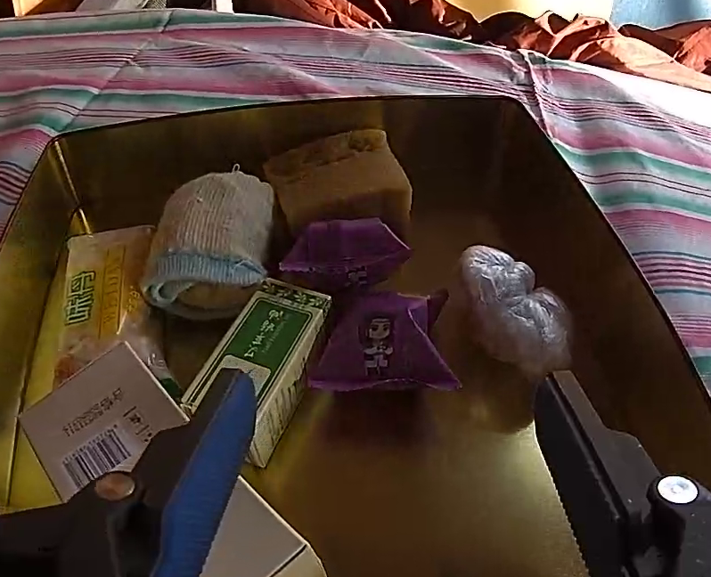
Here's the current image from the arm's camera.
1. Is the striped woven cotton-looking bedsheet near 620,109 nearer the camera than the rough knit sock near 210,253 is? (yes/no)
no
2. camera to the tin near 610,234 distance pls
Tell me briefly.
Close to 8.9 inches.
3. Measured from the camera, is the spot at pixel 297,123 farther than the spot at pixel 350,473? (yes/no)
yes
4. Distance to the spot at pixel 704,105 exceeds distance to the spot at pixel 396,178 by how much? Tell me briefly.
Roughly 6.4 inches farther from the camera.
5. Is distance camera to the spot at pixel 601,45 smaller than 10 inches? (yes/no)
no
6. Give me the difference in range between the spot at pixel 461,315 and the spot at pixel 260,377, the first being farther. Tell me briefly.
2.6 inches.
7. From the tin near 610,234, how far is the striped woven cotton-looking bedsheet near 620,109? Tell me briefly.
9.7 inches or so.
